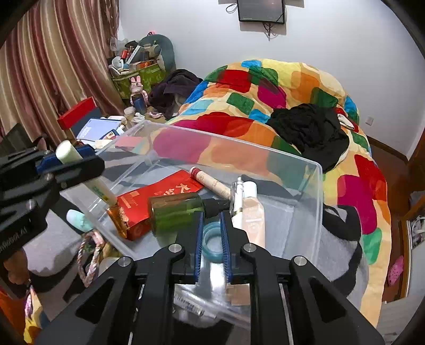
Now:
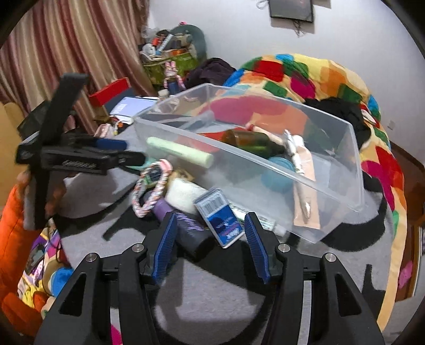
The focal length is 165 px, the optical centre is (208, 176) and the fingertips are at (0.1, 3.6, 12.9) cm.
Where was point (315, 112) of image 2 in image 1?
[271, 151]
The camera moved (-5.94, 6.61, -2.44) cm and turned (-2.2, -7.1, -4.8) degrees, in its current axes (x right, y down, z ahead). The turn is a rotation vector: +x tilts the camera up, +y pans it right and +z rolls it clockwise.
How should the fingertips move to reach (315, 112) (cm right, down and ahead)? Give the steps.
Match in image 1: (271, 151)
Lens distortion: too large to triangulate
Estimated depth ~ 18.3 cm
Right of the camera ~ 15.0 cm
Down from the camera ~ -9.0 cm
From the fingertips = (right, down, depth) - fingertips = (15.0, -9.0, 18.3) - (0.1, 3.6, 12.9) = (14.9, -12.6, 5.4) cm
If I closed now, would that point be between the fingertips? no
